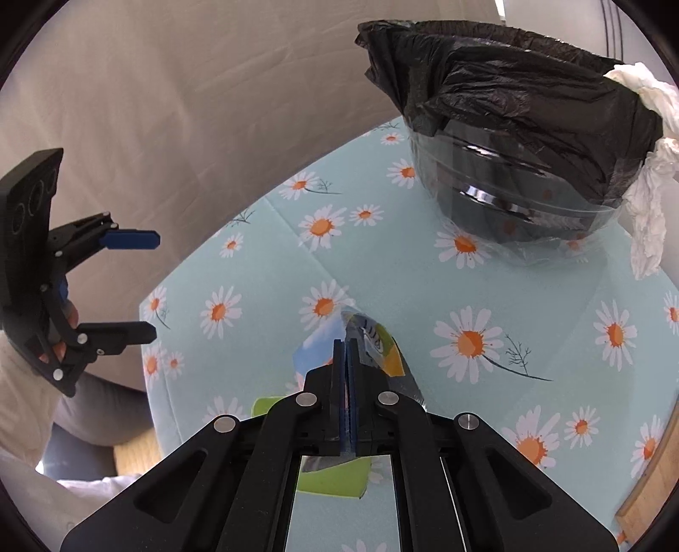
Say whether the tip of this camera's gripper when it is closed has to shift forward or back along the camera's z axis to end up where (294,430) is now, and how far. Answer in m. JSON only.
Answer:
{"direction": "back", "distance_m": 0.064}

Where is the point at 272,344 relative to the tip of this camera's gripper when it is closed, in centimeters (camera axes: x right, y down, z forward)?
(-6.4, 2.2, 10.8)

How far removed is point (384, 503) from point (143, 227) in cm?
63.5

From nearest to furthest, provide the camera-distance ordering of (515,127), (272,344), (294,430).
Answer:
(294,430)
(515,127)
(272,344)

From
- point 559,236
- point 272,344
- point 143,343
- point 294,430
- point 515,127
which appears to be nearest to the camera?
point 294,430

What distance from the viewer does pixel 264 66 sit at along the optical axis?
1.255 feet

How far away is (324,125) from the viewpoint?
0.553 metres

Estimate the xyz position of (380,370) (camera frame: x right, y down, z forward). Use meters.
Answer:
(0.017, 0.035, 0.100)

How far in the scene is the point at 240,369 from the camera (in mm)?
233

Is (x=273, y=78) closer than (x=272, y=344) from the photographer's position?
No

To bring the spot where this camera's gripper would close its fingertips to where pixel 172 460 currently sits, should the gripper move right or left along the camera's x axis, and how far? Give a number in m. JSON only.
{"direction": "left", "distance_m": 0.045}

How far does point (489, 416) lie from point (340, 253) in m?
0.205

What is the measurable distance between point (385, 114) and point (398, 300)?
625mm

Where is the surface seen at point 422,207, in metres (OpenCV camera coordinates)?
(0.092, -0.082, 0.268)

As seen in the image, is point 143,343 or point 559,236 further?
point 559,236

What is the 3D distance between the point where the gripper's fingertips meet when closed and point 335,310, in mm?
106

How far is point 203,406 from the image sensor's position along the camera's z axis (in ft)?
0.725

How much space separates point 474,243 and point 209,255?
1.113 ft

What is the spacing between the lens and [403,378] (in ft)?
0.412

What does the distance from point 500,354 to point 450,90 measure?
18.3 cm

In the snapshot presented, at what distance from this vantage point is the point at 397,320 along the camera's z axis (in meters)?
0.212

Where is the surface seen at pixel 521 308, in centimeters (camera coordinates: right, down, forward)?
(15.4, 2.2, 18.0)

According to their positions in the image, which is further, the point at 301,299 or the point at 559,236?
the point at 301,299

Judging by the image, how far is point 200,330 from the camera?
27.6 cm

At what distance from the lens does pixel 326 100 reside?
20.03 inches

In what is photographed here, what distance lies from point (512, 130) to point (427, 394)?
0.179m

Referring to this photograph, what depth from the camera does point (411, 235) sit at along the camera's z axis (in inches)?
9.97
